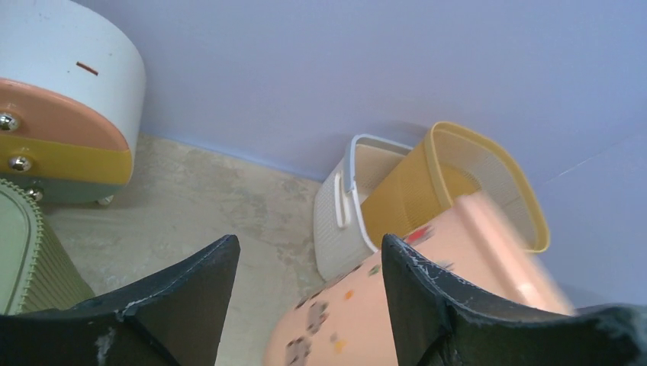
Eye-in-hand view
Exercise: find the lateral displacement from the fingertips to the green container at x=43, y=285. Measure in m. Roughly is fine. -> Left 0.21 m.
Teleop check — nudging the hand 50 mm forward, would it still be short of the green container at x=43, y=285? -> No.
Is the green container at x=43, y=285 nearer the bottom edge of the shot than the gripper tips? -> Yes.
